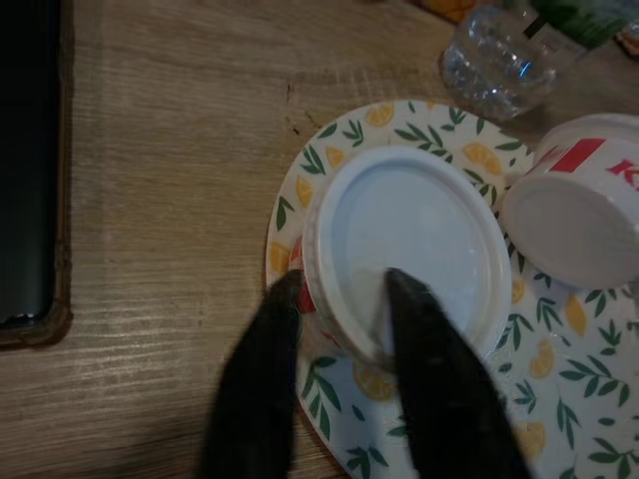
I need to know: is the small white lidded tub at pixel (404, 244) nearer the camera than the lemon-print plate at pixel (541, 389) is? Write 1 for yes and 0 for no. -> 1
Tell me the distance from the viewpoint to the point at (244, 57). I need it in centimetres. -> 17.7
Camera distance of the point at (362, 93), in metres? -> 0.193
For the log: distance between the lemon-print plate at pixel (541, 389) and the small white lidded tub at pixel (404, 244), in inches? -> 3.6
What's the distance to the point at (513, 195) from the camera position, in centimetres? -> 16.5
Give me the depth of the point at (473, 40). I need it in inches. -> 7.9
